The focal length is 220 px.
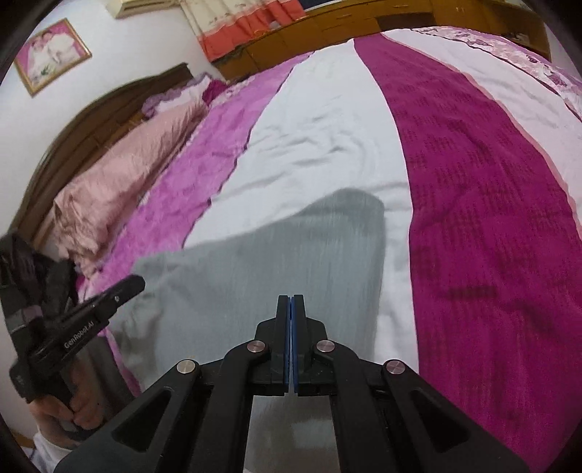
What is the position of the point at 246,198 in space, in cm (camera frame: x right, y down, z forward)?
(-5.9, -6.2, 29.1)

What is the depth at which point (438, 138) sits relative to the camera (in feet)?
0.623

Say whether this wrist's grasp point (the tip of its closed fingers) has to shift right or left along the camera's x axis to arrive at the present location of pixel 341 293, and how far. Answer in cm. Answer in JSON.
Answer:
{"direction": "right", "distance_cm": 3.2}

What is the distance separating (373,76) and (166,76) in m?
1.794

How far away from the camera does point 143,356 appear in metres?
0.190

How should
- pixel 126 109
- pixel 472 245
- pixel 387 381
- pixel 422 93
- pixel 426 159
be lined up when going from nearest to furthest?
1. pixel 387 381
2. pixel 472 245
3. pixel 426 159
4. pixel 422 93
5. pixel 126 109

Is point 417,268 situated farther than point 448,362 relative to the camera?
Yes

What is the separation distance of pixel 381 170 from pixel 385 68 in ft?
1.276

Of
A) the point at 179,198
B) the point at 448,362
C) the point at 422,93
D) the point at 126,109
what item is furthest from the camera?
the point at 126,109

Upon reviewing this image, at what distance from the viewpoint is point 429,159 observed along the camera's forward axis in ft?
0.592

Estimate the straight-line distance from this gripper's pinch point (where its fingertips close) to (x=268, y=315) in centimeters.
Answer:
3.9

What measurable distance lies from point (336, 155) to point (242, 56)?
2392mm

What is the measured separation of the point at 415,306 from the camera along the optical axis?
4.85 inches

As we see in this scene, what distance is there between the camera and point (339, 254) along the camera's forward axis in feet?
0.529

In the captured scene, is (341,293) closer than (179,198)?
Yes

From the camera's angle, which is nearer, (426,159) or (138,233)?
(426,159)

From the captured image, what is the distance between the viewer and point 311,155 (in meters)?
0.278

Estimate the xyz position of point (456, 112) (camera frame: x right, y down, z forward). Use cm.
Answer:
(21.4, -17.1, 19.3)

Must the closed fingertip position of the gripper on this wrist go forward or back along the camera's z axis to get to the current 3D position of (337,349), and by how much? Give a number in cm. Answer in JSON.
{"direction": "back", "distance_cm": 5.4}

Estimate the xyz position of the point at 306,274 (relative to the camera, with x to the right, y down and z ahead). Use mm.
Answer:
(11, 22, 164)

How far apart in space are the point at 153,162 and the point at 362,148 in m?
0.736

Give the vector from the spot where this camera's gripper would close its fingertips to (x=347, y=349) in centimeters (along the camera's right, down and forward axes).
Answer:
(2.0, 0.2, -5.4)

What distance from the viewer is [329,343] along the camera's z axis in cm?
7.9

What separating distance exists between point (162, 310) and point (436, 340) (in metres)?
0.258

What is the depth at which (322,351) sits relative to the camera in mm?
74

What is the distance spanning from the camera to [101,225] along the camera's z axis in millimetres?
488

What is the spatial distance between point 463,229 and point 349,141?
0.183 meters
